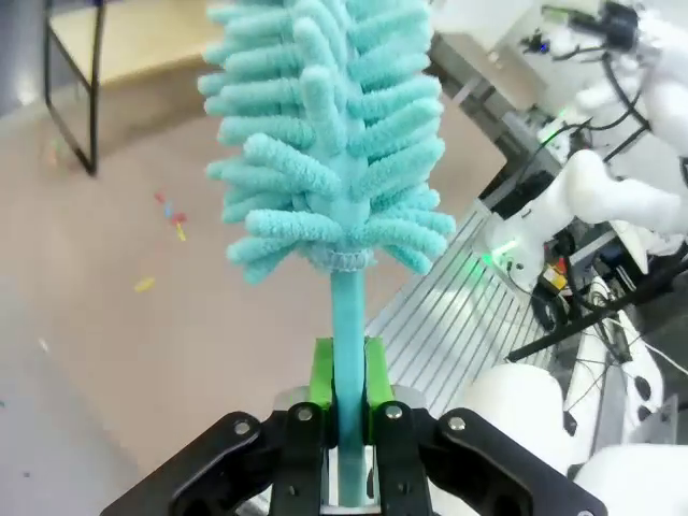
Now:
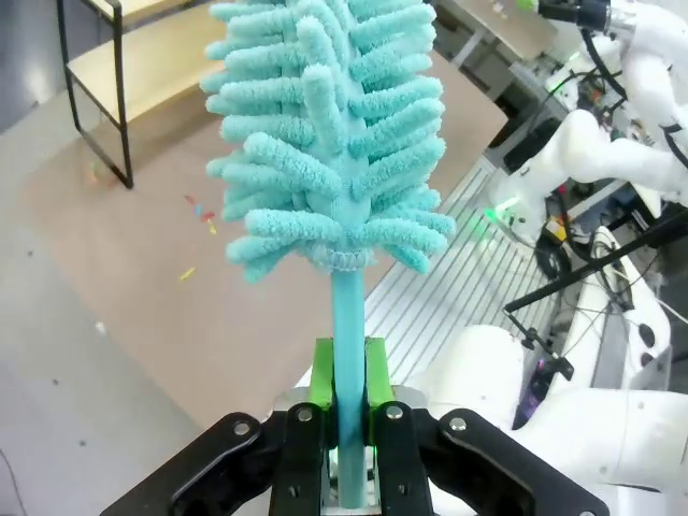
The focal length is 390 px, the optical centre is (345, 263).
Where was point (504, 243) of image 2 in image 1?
[501, 290]
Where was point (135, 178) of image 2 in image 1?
[101, 166]
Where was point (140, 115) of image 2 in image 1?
[116, 80]
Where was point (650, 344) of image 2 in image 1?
[647, 397]
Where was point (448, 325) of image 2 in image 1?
[444, 374]
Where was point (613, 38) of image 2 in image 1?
[638, 61]
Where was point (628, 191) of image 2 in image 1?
[614, 247]
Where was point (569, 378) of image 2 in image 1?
[572, 434]
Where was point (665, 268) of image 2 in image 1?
[645, 325]
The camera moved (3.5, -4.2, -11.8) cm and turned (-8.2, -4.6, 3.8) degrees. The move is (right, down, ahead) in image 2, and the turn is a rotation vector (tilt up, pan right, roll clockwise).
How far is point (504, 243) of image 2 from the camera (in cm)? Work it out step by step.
Match in image 1: (501, 290)
Lens distortion: too large to triangulate
Depth ≈ 109.4 cm
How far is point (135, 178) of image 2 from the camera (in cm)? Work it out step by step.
Match in image 1: (101, 166)
Lens distortion: too large to triangulate
Depth ≈ 60.8 cm
